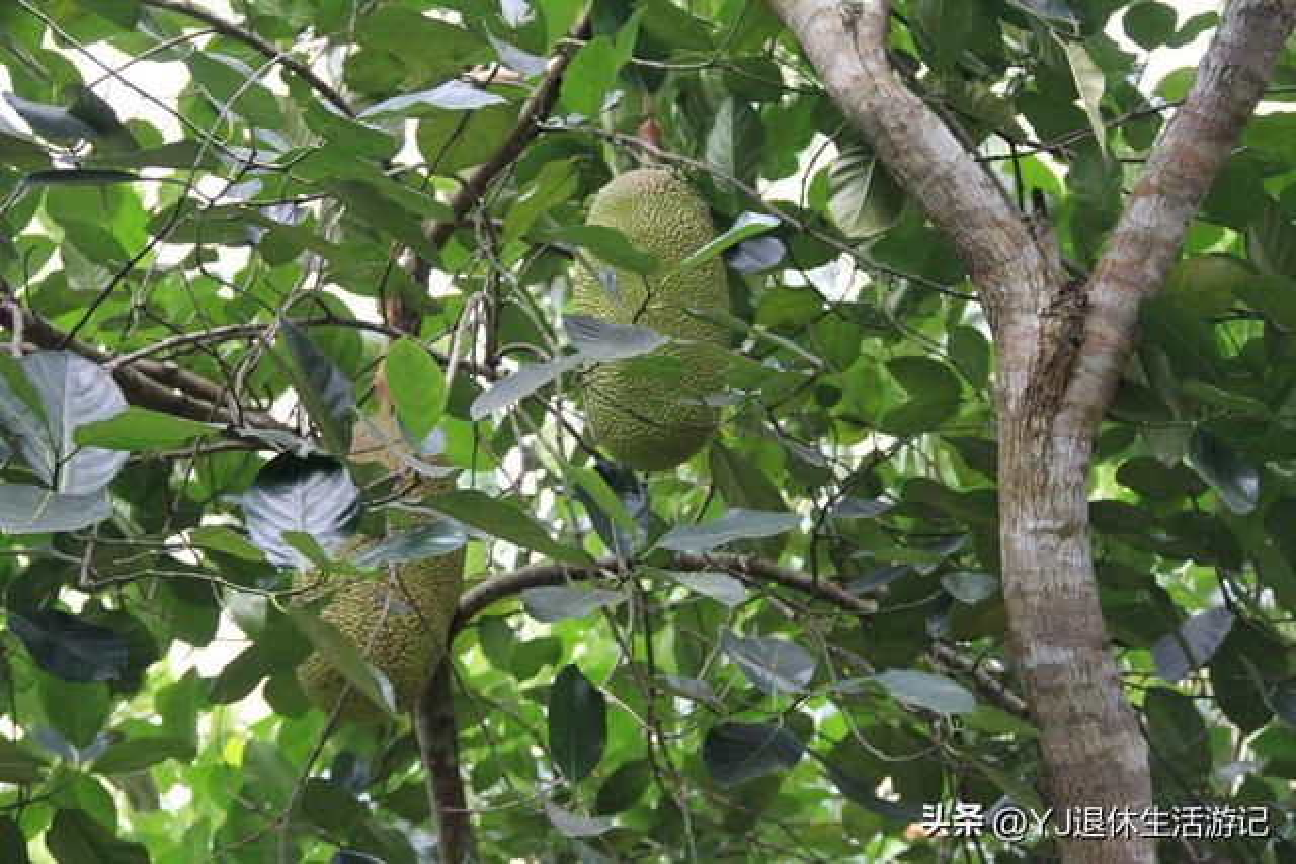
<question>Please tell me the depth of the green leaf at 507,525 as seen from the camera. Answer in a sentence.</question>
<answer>The green leaf at 507,525 sits about 243 centimetres away.</answer>
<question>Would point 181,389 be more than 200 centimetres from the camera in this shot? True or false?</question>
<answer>True</answer>
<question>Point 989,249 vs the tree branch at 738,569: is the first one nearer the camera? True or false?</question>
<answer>True</answer>
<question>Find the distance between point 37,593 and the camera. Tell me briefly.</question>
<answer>Depth: 336 centimetres.</answer>
